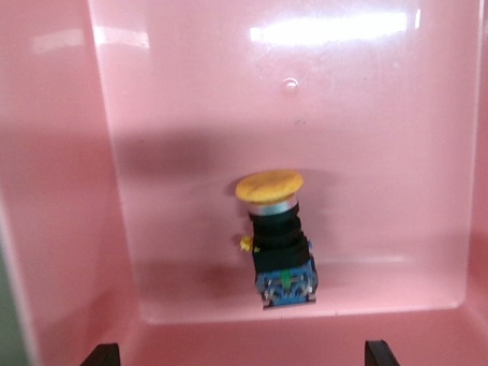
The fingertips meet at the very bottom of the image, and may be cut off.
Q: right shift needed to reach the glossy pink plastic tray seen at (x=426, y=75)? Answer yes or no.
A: Yes.
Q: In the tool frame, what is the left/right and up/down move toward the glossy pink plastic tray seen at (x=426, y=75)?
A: 10.1cm right, 12.1cm up.
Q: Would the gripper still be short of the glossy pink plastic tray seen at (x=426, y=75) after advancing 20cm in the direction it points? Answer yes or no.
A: No.
